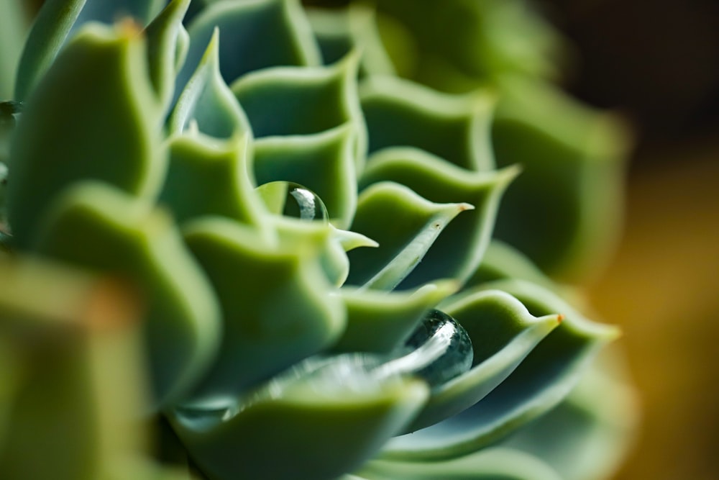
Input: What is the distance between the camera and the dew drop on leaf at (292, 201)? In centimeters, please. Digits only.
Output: 6.5
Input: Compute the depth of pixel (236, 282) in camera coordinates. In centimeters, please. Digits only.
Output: 5.7
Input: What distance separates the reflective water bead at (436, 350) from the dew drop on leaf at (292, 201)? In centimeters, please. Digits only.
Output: 1.1
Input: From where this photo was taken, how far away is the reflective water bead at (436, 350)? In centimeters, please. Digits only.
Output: 6.3
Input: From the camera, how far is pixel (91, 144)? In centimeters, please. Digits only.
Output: 5.7
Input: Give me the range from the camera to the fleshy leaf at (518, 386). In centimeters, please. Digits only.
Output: 7.0
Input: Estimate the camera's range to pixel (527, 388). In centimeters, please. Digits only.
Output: 7.0
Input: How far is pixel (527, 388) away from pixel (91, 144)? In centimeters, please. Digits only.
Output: 3.0
